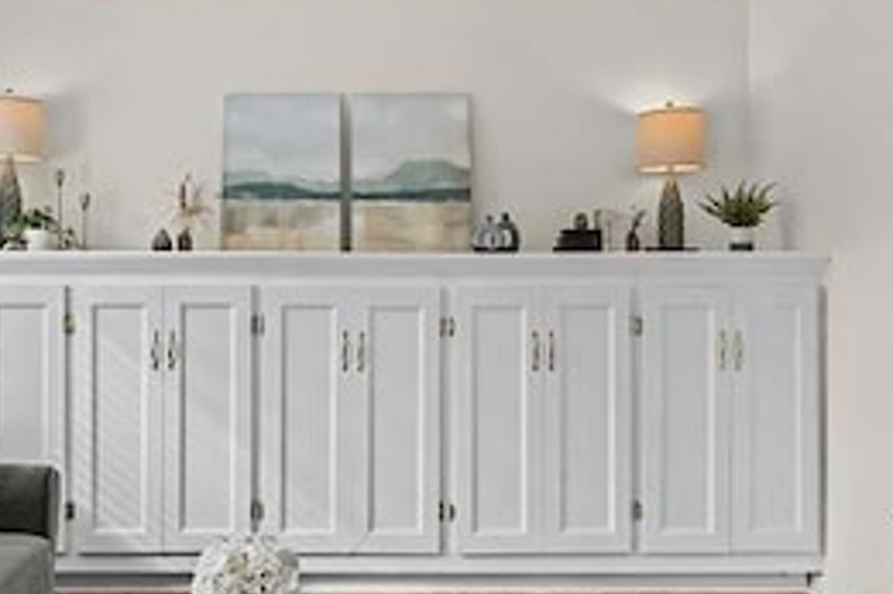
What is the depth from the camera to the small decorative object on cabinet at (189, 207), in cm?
445.3
